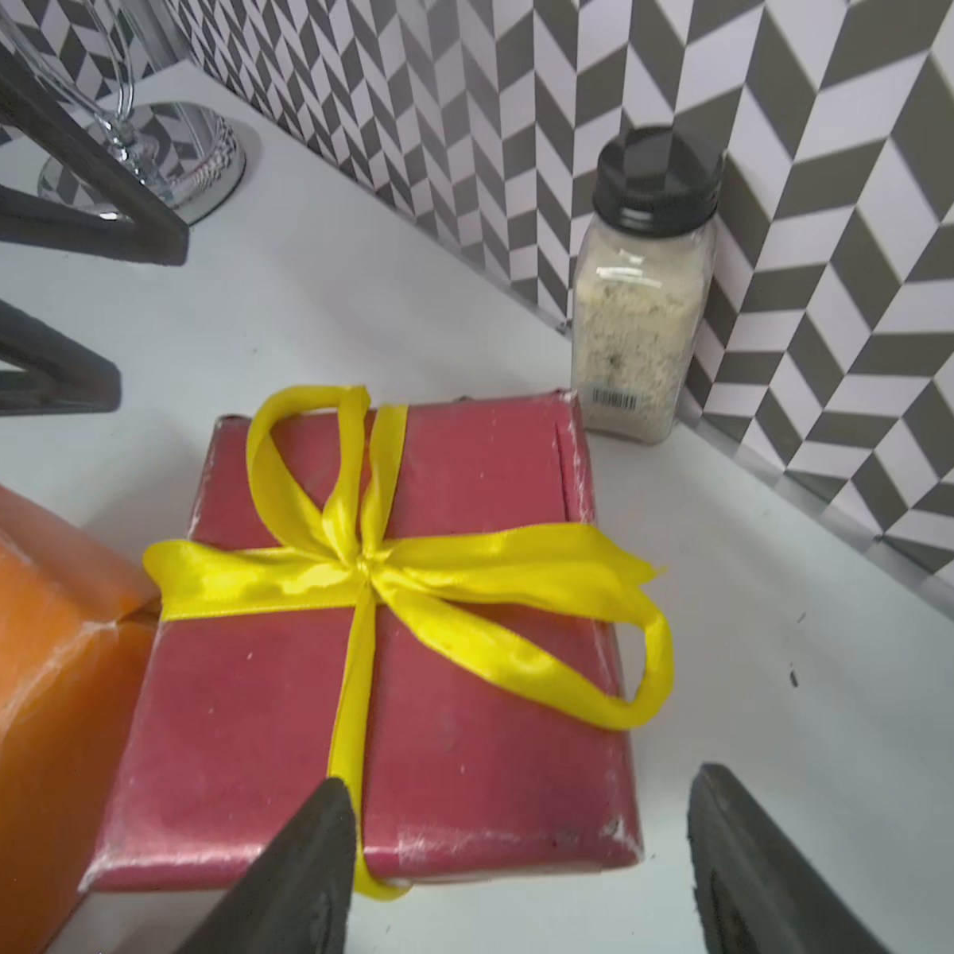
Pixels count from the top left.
Operator: To land on the pale spice jar at [649, 246], should the dark red gift box at [256, 680] move up or down on screen?
Robot: up
Operator: With respect to the image's vertical axis, is the pale spice jar at [649, 246] displaced down or up from the yellow ribbon bow at [558, 568]?
Robot: up
Operator: Horizontally, is the pale spice jar at [649, 246] to the left or right of the gripper in the frame?
Robot: right
Operator: would the gripper's fingertips end up beyond the dark red gift box at [256, 680] after going 0.03 meters forward? True or false?
Robot: False.
Operator: Going by the photo, to move the pale spice jar at [649, 246] to where the dark red gift box at [256, 680] is, would you go right or left?
Robot: left
Operator: Which lateral direction should the end effector move to line up with the yellow ribbon bow at [558, 568]?
Robot: right
